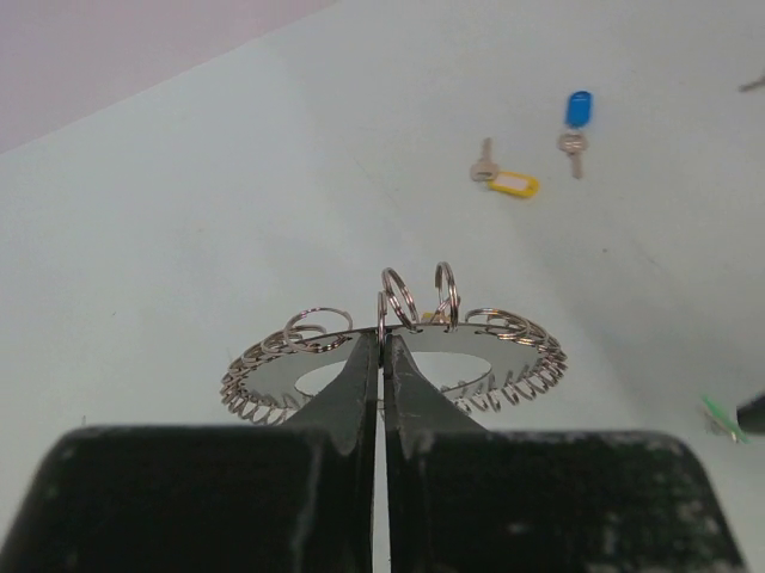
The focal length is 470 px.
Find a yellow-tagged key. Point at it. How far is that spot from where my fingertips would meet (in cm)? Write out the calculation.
Where the fingertips would meet: at (380, 345), depth ≈ 14.9 cm
Yellow-tagged key: at (514, 184), depth ≈ 43.5 cm
Forward = object depth - fingertip depth = 43.5 - 14.9 = 28.6 cm
Right of the fingertips ≈ 12.1 cm
Down from the fingertips ≈ -11.6 cm
Total distance = sqrt(forward^2 + right^2 + down^2) = sqrt(28.6^2 + 12.1^2 + (-11.6)^2) = 33.2 cm
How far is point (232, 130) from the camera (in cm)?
52.4
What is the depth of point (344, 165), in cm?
48.1
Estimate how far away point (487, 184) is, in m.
0.445
